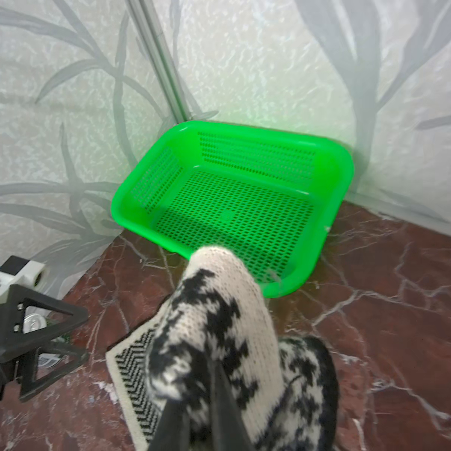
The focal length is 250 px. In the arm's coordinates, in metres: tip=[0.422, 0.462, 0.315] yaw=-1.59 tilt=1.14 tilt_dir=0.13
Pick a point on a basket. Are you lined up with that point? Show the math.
Basket: at (235, 218)
Where the gripper would land if lowered straight down: (199, 371)
Gap right in the picture ≈ -0.021 m (measured parallel to the ground, though from here the point appears right of the landing spot)
Gap up in the picture ≈ 0.293 m
Picture right, in the arm's axes = (cos(yaw), sin(yaw)) = (cos(-1.59), sin(-1.59)) = (-0.019, -1.000)
Picture up, in the arm's axes = (-sin(yaw), cos(yaw)) = (1.000, -0.019)
Move = gap right · picture right + gap up · picture up = -0.021 · (-0.019, -1.000) + 0.293 · (1.000, -0.019) = (0.293, 0.015) m
Target = tip + move = (0.422, 0.462) + (0.293, 0.015) = (0.715, 0.477) m
Length of the move = √(0.293² + 0.015²) = 0.293 m
Lined up (within 0.02 m)? 0.293 ≥ 0.02, so no
